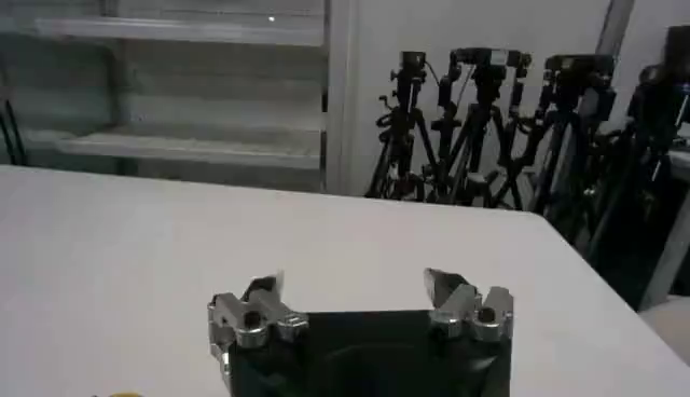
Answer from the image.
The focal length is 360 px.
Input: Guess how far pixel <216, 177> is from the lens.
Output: ~151.3 cm.
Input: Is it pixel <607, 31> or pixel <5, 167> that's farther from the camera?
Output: Pixel <607, 31>.
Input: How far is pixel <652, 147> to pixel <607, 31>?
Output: ~61.9 cm.
